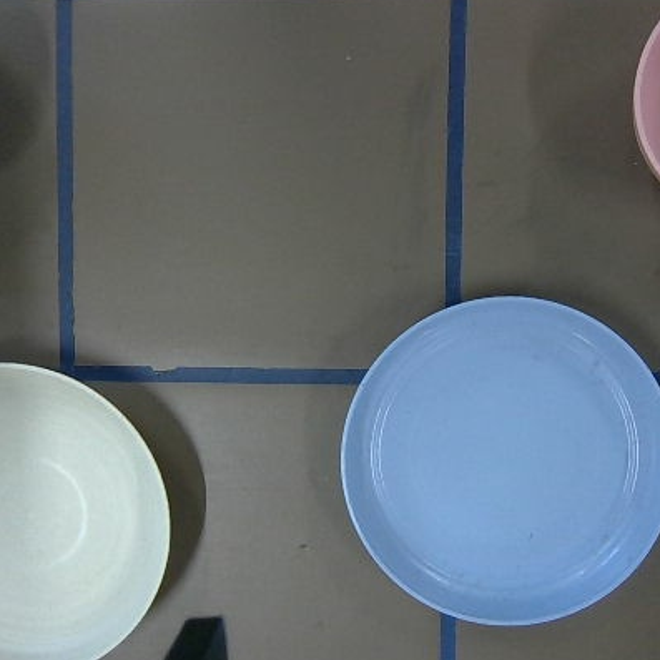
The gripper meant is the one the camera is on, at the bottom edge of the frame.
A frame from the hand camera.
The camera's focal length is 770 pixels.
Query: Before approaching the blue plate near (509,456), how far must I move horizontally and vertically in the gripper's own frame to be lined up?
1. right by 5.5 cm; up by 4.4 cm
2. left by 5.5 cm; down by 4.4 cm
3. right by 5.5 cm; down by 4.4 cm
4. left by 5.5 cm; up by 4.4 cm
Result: 3
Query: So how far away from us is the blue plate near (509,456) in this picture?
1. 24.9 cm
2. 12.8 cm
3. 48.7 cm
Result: 3
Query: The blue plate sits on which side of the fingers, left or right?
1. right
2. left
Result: 1
